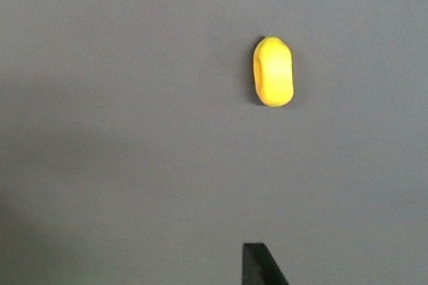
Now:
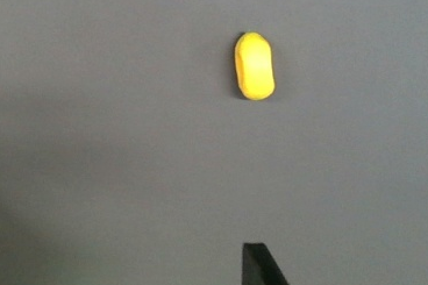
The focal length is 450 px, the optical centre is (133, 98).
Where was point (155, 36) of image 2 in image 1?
[171, 37]
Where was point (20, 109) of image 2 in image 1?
[28, 107]
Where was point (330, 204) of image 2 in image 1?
[343, 214]
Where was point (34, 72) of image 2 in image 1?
[44, 70]
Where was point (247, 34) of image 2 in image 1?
[267, 38]
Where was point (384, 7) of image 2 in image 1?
[408, 16]
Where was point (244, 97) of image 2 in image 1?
[262, 103]
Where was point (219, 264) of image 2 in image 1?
[226, 272]
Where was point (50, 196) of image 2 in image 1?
[56, 196]
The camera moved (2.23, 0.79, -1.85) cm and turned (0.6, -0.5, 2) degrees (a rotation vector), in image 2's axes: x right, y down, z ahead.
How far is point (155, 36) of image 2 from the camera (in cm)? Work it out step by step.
Same point in image 1: (171, 37)
Lens distortion: small
Without the rotation = (171, 37) rotated by (-0.6, 0.5, -2) degrees = (173, 40)
Parallax in x = 173 − 155 = 18 px
Pixels from centre = 173 − 133 = 40 px
Depth = (focal length × move right − pixels from centre × move ahead) / parallax = (450 × 2.23 − 40 × (-1.85)) / 18 = (1003.5 − (-74)) / 18 = 1077.5 / 18 = 59.9 cm
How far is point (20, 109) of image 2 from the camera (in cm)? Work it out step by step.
Same point in image 1: (28, 107)
Lens distortion: small
Without the rotation = (28, 107) rotated by (-0.6, 0.5, -2) degrees = (33, 115)
Parallax in x = 33 − 20 = 13 px
Pixels from centre = 33 − 133 = -100 px
Depth = (focal length × move right − pixels from centre × move ahead) / parallax = (450 × 2.23 − (-100) × (-1.85)) / 13 = (1003.5 − 185) / 13 = 818.5 / 13 = 63.0 cm
